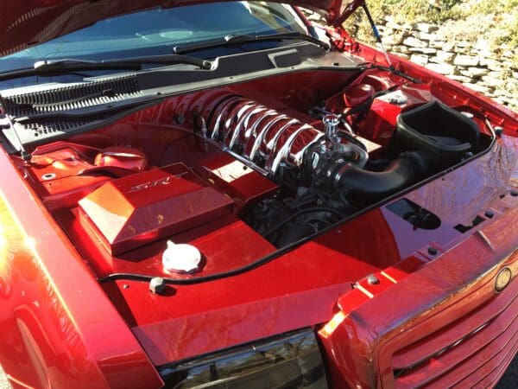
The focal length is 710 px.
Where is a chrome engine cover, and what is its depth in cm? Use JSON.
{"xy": [253, 130], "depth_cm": 200.2}
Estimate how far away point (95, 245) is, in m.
1.598
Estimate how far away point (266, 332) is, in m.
1.429
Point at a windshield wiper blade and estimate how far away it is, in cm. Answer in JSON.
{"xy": [248, 41], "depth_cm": 226.5}
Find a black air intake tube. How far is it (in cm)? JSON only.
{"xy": [382, 179], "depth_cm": 183.5}
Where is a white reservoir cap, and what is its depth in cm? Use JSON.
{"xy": [180, 258], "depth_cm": 155.1}
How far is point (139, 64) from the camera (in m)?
2.035
